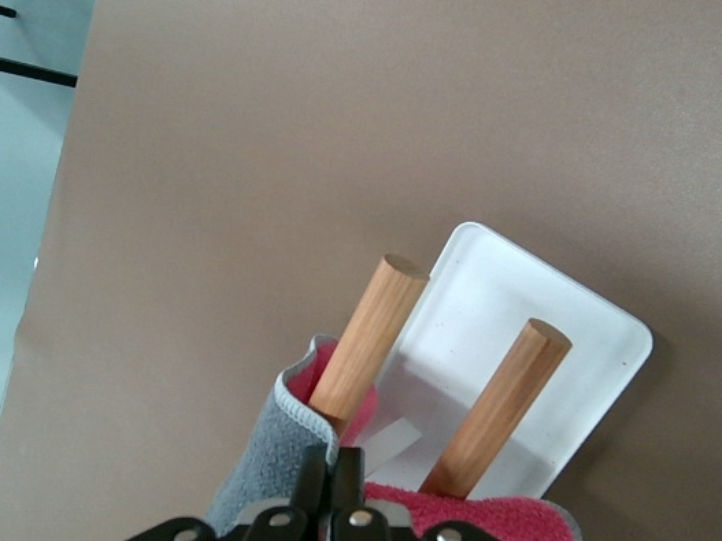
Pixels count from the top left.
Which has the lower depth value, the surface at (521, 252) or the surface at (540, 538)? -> The surface at (540, 538)
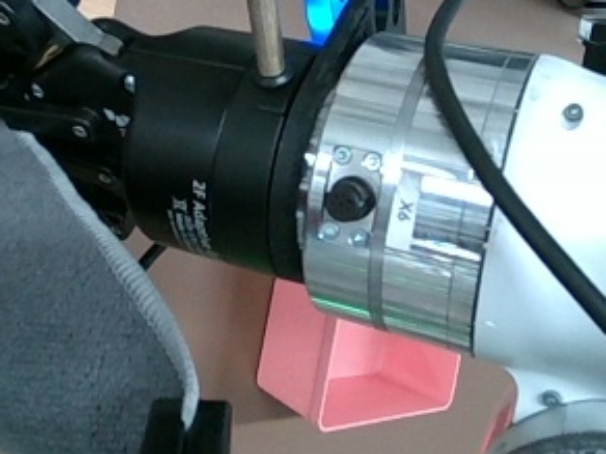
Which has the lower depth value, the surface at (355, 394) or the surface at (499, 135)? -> The surface at (499, 135)
